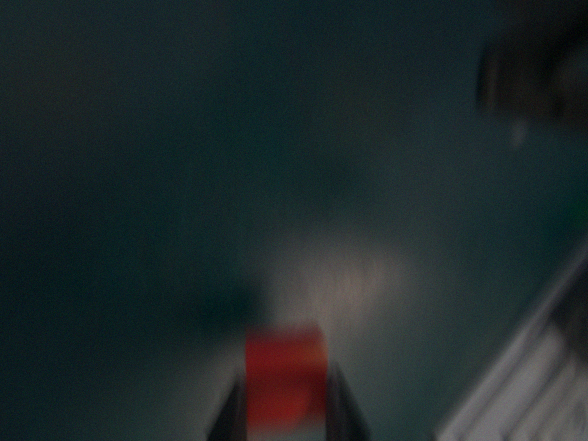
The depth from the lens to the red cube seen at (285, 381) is 87 millimeters.
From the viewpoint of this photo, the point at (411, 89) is 171 millimeters away.
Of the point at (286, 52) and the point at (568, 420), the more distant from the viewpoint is the point at (568, 420).
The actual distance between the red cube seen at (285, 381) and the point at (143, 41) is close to 170 millimeters.
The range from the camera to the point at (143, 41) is 135 millimeters.
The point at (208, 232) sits 135 millimeters from the camera.
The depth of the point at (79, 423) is 114 millimeters.
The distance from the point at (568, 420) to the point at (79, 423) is 330 millimeters.
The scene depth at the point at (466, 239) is 174 millimeters.
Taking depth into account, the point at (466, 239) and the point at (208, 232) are 170 millimeters apart.
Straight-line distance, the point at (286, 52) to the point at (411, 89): 83 millimeters.
